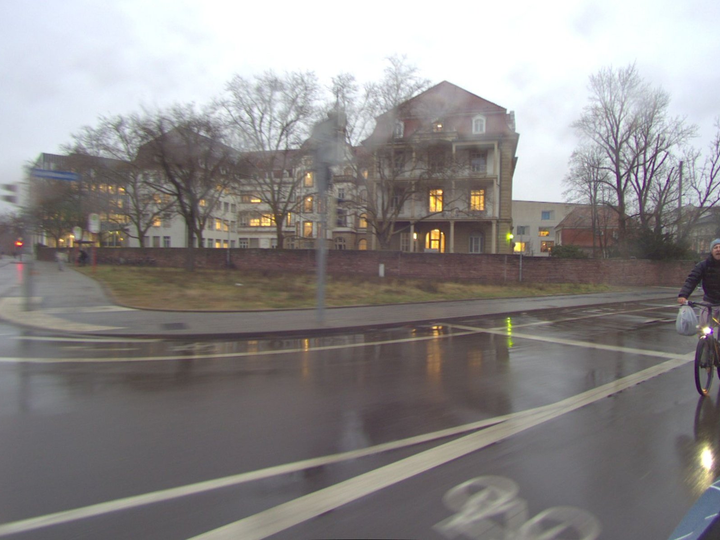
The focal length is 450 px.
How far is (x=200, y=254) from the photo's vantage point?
4925cm

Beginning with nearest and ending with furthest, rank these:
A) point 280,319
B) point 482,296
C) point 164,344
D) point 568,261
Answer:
1. point 164,344
2. point 280,319
3. point 482,296
4. point 568,261

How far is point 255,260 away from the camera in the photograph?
151 feet

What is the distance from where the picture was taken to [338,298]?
1596 centimetres

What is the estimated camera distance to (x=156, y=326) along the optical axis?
390 inches

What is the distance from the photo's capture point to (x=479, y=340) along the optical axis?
9.53 m

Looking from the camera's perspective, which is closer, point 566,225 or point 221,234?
point 566,225

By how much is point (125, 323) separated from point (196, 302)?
3.10 metres

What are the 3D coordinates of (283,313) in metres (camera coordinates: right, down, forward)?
(-2.08, 1.14, 12.16)

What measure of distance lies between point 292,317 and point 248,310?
5.24 ft

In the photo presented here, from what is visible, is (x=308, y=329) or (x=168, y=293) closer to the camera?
(x=308, y=329)

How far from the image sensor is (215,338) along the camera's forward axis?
9235 millimetres

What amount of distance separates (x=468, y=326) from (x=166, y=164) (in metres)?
23.7

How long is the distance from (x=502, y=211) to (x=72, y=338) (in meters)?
47.1

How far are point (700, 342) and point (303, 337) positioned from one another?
669cm

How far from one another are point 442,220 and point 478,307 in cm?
3729

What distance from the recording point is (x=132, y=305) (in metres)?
12.3

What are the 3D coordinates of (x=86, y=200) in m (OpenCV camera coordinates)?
(-34.68, -8.48, 56.99)

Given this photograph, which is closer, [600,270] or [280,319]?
[280,319]

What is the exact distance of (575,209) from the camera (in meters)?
77.3

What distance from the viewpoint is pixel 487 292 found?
65.2ft

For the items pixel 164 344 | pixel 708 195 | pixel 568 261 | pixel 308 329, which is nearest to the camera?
pixel 164 344

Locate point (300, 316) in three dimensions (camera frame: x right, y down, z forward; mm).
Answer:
(-1549, 1166, 11817)
